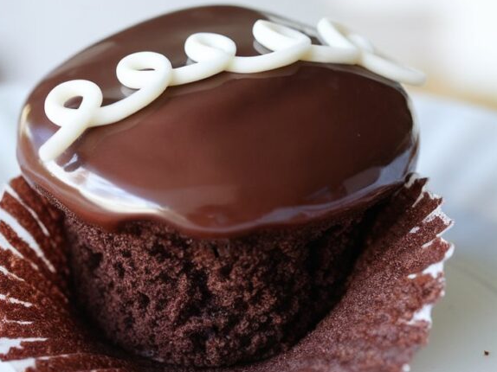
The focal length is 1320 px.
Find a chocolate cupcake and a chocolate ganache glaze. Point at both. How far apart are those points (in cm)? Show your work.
Chocolate cupcake: pixel (216, 226), depth ≈ 22.4 cm
Chocolate ganache glaze: pixel (223, 137), depth ≈ 22.8 cm
Difference across the image ≈ 1.5 cm
Depth difference = 22.8 − 22.4 = 0.4 cm
Straight-line distance = √(difference across the image² + depth difference²) = √(1.5² + 0.4²) = 1.6 cm
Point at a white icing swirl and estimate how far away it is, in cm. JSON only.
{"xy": [207, 66], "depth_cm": 23.6}
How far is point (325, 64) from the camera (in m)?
0.243
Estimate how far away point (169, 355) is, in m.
0.256
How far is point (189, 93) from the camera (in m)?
0.235
